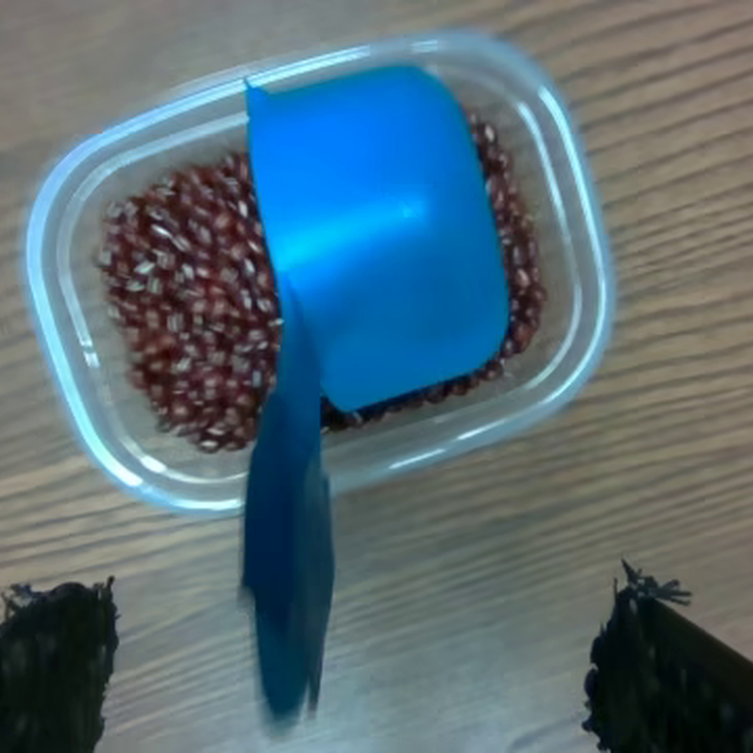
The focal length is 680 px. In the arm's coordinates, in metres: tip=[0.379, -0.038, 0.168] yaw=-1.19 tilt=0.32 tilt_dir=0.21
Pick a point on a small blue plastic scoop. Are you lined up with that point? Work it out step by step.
Small blue plastic scoop: pixel (362, 155)
Spot straight below the gripper: (346, 452)
Gap right in the image ≈ 0.002 m
Gap up in the image ≈ 0.075 m
Image right, in the arm's axes = (cos(yaw), sin(yaw)) = (cos(-1.19), sin(-1.19)) = (0.372, -0.928)
Image up, in the arm's axes = (-sin(yaw), cos(yaw)) = (0.928, 0.372)
Move = gap right · image right + gap up · image up = 0.002 · (0.372, -0.928) + 0.075 · (0.928, 0.372) = (0.070, 0.026) m
New position = tip + move = (0.379, -0.038) + (0.070, 0.026) = (0.449, -0.012) m
Distance to move = √(0.070² + 0.026²) = 0.075 m
Lined up (within 0.02 m)? 0.075 ≥ 0.02, so no
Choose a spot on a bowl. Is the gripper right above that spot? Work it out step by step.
Bowl: pixel (187, 132)
Spot straight below the gripper: (346, 452)
Gap right in the image ≈ -0.045 m
Gap up in the image ≈ 0.090 m
Image right, in the arm's axes = (cos(yaw), sin(yaw)) = (cos(-1.19), sin(-1.19)) = (0.372, -0.928)
Image up, in the arm's axes = (-sin(yaw), cos(yaw)) = (0.928, 0.372)
Move = gap right · image right + gap up · image up = -0.045 · (0.372, -0.928) + 0.090 · (0.928, 0.372) = (0.067, 0.075) m
New position = tip + move = (0.379, -0.038) + (0.067, 0.075) = (0.446, 0.037) m
Distance to move = √(0.067² + 0.075²) = 0.101 m
Lined up (within 0.02 m)? 0.101 ≥ 0.02, so no
